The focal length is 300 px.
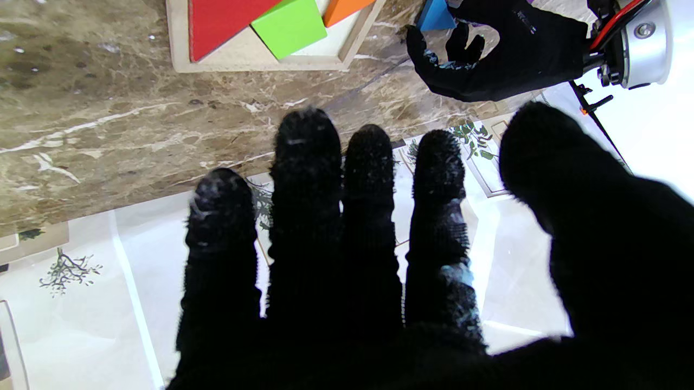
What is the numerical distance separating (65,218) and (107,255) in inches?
2.76

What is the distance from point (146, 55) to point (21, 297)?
0.357 meters

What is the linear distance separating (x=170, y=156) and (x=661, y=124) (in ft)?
3.474

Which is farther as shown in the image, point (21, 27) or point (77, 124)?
point (77, 124)

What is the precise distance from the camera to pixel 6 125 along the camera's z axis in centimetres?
22.2

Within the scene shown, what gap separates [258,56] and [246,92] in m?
0.059

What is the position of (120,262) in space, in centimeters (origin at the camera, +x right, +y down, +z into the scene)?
(-30.6, 9.5, 39.4)

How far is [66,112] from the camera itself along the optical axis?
23.3 cm

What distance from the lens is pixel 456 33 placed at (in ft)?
1.042

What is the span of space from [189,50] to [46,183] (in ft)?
0.779

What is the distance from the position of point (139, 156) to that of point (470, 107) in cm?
56.7

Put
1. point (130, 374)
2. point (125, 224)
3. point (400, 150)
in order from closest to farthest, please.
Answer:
1. point (130, 374)
2. point (125, 224)
3. point (400, 150)

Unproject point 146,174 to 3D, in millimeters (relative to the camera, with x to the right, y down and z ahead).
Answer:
(-248, -22, 362)

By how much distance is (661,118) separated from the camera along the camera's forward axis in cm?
71.5

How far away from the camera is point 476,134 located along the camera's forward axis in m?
0.757

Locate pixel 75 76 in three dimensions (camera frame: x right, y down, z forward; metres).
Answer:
(-0.196, -0.082, 0.209)

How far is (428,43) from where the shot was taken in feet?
1.114

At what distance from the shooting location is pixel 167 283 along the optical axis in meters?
0.400

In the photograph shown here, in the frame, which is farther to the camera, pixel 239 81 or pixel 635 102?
pixel 635 102

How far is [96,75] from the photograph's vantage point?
215mm

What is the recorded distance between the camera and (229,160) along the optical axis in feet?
1.341

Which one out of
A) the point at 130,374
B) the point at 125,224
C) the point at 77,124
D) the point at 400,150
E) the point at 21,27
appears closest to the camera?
the point at 21,27

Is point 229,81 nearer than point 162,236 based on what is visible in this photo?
Yes
